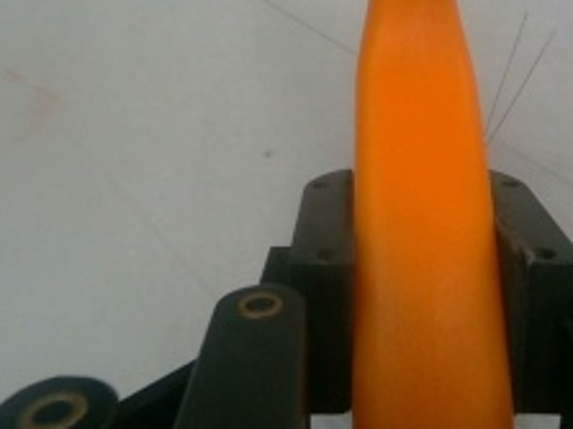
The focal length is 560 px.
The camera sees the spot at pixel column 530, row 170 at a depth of one hundred fifty-four millimetres.
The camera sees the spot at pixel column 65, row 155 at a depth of two hundred twenty-nine millimetres.
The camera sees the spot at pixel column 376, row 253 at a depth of eighty-four millimetres.
